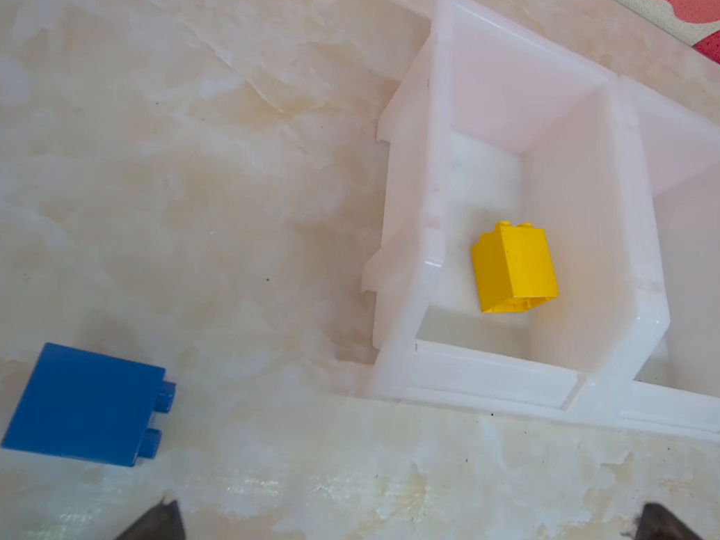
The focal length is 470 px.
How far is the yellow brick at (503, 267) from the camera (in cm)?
26.6
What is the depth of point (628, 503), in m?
0.28
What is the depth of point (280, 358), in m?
0.22
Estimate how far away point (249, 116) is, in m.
0.25
